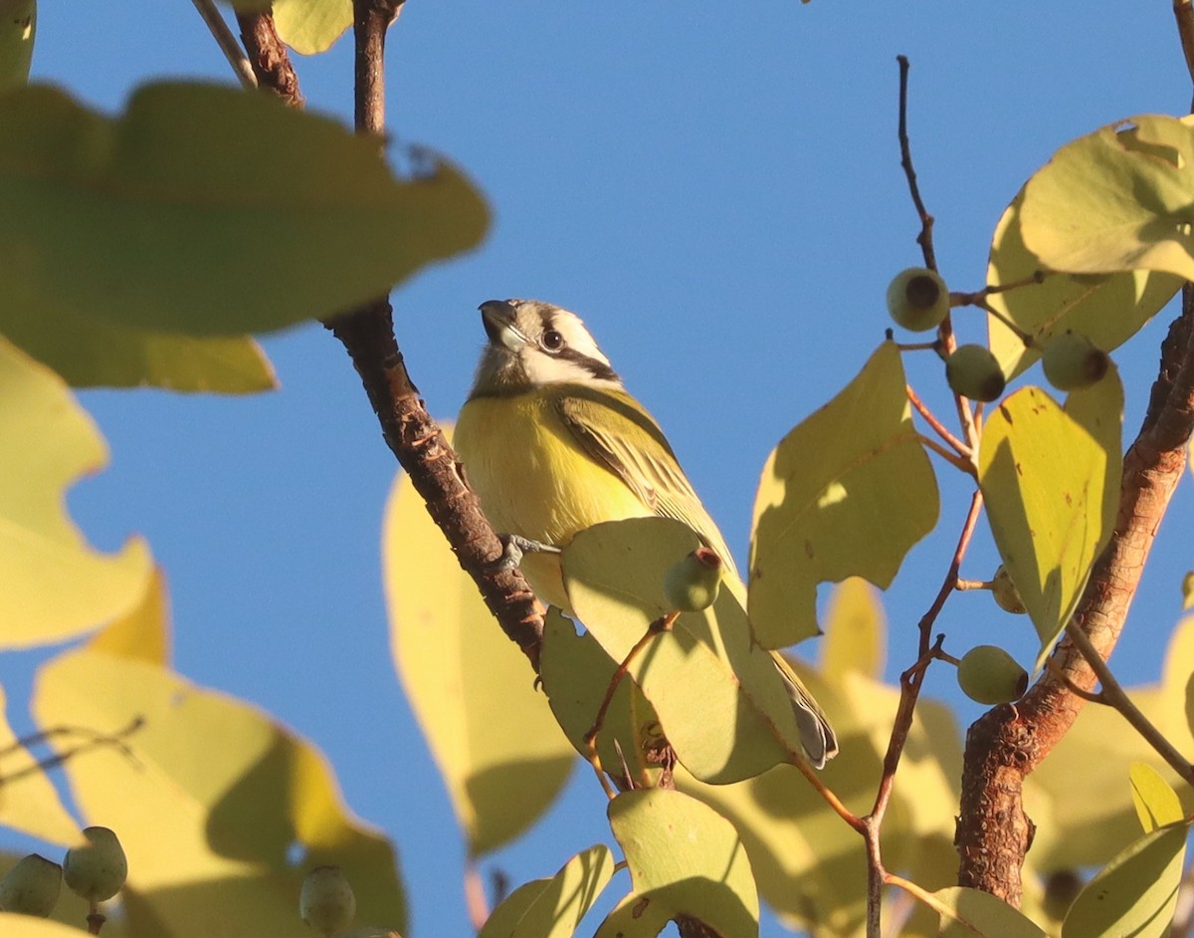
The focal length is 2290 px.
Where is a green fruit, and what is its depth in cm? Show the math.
Position in the image: (991, 675)
Endpoints: (957, 664), (1027, 688)
Span in pixels = √((1027 − 957)² + (688 − 664)²) = 74 px
Physical span ≈ 1.8 cm
Distance from the camera = focal length × physical span / span in pixels = 2290 × 1.8 / 74 = 55.7 cm
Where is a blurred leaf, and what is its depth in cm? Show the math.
Position in the image: (468, 682)
Endpoints: (393, 489), (521, 829)
Span in pixels = √((521 − 393)² + (829 − 489)²) = 363 px
Physical span ≈ 9.4 cm
Distance from the camera = focal length × physical span / span in pixels = 2290 × 9.4 / 363 = 59.3 cm
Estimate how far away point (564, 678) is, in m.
0.595
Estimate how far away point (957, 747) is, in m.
0.662
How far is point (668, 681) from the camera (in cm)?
56.5
